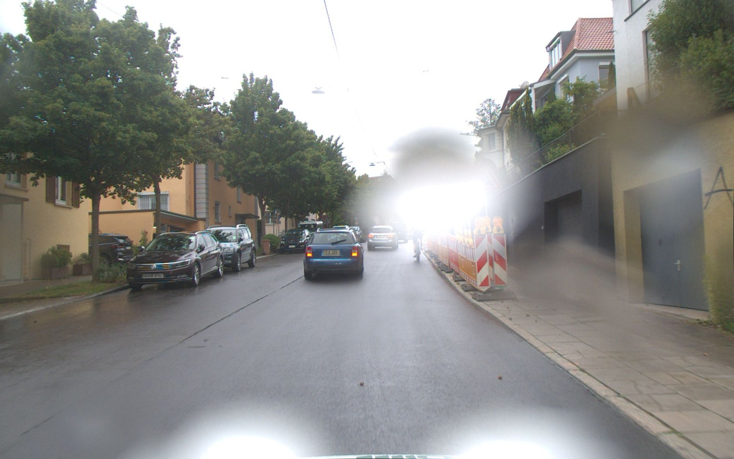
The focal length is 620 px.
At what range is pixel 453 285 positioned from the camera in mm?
16118

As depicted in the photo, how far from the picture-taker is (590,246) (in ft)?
43.4

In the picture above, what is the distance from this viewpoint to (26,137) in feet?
49.2

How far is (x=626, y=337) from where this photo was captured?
805 cm

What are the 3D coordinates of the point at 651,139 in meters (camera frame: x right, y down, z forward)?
(4.97, -1.47, 10.98)

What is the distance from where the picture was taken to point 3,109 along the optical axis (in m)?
15.9

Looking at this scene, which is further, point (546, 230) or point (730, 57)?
point (546, 230)

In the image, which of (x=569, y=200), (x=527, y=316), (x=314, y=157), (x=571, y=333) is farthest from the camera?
(x=314, y=157)

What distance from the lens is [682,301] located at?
422 inches

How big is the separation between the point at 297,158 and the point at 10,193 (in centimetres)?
1917

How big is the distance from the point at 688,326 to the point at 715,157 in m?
2.42

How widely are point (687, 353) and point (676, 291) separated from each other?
430 centimetres

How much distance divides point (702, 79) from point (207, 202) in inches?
1316

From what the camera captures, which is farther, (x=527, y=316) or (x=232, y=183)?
(x=232, y=183)

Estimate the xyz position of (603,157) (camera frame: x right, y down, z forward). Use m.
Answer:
(4.69, -1.33, 12.58)

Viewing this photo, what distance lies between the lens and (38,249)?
22.4m

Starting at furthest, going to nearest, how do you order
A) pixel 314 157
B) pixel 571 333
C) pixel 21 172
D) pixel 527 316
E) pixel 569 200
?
pixel 314 157
pixel 21 172
pixel 569 200
pixel 527 316
pixel 571 333

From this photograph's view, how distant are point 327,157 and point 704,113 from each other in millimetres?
45833

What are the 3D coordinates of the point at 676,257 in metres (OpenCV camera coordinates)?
(5.36, 0.54, 10.90)

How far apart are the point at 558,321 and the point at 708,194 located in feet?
9.41

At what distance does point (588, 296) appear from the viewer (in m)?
12.5

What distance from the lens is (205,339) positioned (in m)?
8.19

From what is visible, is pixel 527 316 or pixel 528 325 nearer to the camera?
pixel 528 325
